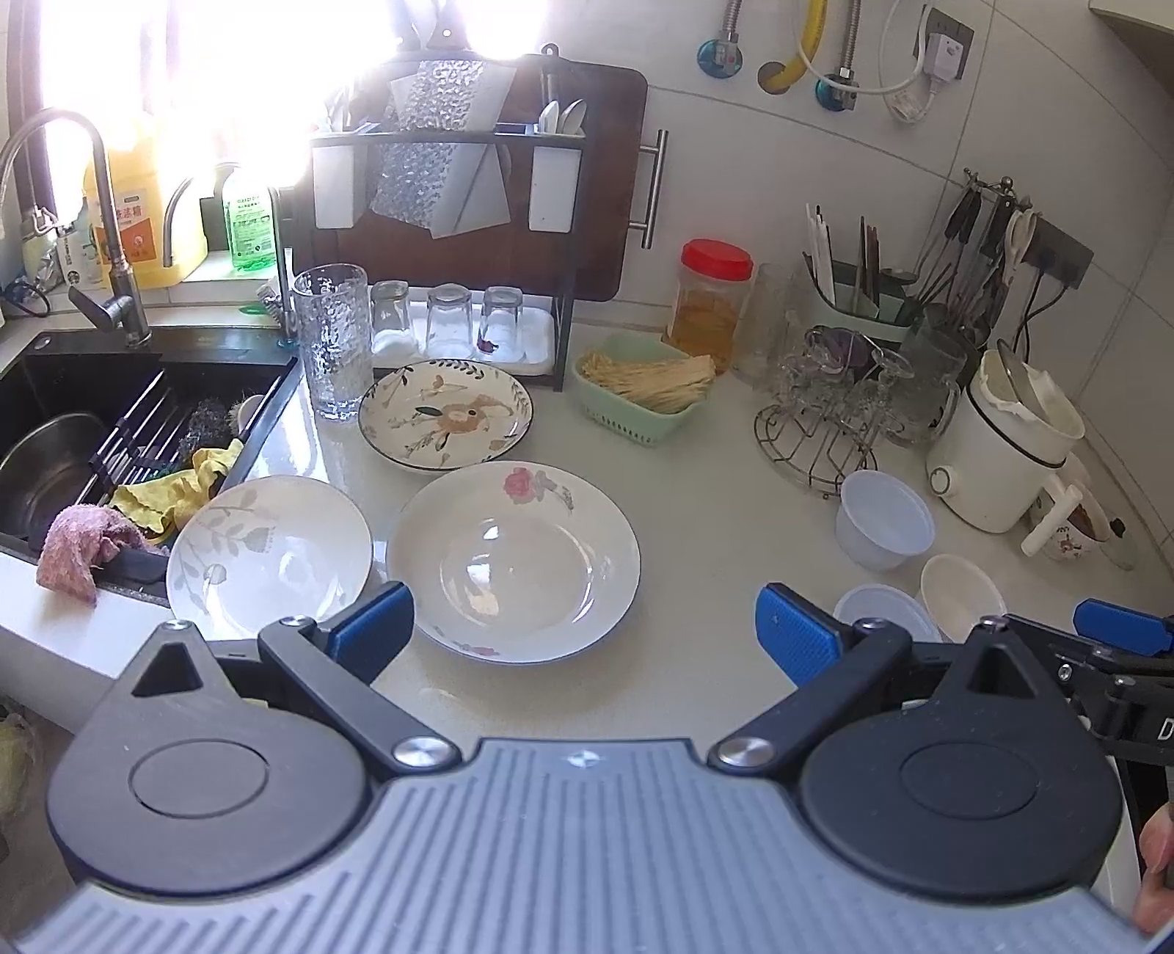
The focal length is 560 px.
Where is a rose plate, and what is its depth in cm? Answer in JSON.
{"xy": [514, 562], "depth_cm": 45.0}
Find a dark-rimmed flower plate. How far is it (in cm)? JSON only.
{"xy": [447, 413], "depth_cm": 57.5}
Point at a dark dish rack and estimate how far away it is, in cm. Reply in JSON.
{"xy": [565, 263], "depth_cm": 53.9}
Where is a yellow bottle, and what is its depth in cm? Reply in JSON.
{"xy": [140, 221], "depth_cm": 55.8}
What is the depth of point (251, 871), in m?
0.034
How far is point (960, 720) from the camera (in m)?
0.057
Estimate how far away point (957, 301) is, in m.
0.661
